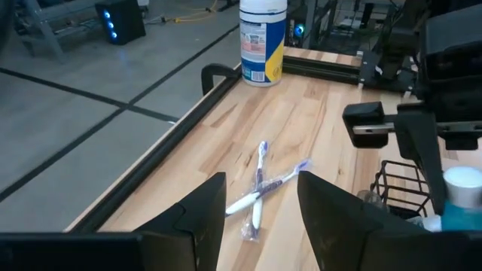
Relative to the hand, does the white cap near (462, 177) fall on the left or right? right
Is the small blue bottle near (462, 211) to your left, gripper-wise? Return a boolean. false
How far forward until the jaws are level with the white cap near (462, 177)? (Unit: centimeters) ~5.7 cm
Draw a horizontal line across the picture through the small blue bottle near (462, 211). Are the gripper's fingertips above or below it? above
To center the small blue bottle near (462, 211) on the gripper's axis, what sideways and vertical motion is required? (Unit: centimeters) right 14.5 cm, down 5.1 cm
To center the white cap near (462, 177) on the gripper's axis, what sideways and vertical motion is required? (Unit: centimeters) right 14.7 cm, down 3.0 cm
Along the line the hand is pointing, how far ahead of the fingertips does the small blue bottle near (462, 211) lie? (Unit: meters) ~0.046 m
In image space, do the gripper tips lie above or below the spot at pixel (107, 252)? above
